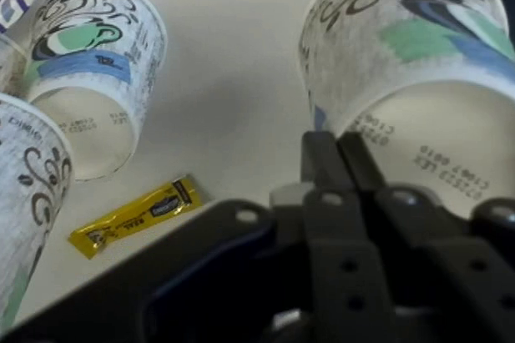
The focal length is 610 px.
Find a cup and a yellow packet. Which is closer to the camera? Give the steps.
Cup: at (98, 53), depth ≈ 31.9 cm
Yellow packet: at (172, 199), depth ≈ 47.3 cm
Compare the depths: 31.9 < 47.3
Closer to the camera: cup
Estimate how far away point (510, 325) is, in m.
0.08
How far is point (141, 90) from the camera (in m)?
0.33
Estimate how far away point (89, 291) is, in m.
0.10
